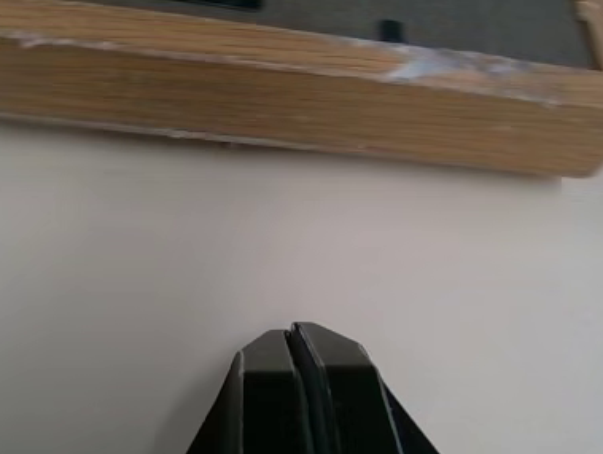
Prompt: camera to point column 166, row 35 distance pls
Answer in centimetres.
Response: approximately 10.4 centimetres

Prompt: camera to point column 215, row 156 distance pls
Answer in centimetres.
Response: approximately 12.3 centimetres

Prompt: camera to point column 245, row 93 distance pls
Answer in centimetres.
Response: approximately 10.9 centimetres

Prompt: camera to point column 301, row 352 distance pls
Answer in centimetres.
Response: approximately 8.0 centimetres

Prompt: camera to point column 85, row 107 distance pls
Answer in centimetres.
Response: approximately 10.8 centimetres

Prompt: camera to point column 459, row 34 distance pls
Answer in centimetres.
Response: approximately 12.3 centimetres

